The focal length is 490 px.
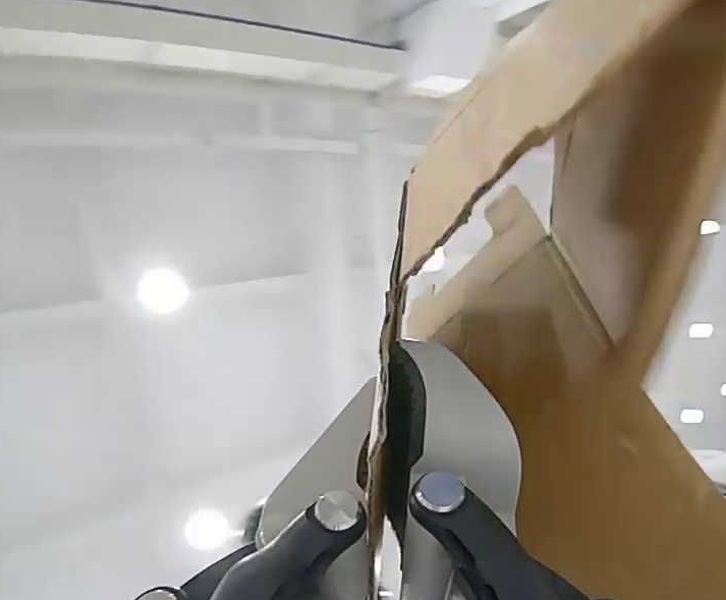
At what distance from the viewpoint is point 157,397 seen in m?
4.66

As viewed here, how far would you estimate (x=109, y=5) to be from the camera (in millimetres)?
3756

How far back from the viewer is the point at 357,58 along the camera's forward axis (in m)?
4.72

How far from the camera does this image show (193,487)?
4.86 metres

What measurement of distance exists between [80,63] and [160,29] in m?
0.74

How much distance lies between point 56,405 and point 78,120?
2.37 m

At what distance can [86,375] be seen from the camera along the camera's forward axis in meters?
4.38

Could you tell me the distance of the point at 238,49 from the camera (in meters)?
4.21

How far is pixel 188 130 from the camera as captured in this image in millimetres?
4688

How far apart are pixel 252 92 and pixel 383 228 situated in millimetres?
1808

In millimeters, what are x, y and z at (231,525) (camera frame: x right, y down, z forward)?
(-1463, 2427, 5064)

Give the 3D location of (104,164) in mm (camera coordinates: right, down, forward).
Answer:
(-2176, -1095, 4387)

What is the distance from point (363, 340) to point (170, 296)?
6.779 ft

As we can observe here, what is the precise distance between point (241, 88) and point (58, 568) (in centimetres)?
465.6

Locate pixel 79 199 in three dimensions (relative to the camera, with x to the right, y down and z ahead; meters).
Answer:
(-2.349, -0.797, 4.306)

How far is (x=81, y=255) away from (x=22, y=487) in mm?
2041

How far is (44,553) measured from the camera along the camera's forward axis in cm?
423.2

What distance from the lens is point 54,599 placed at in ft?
14.03
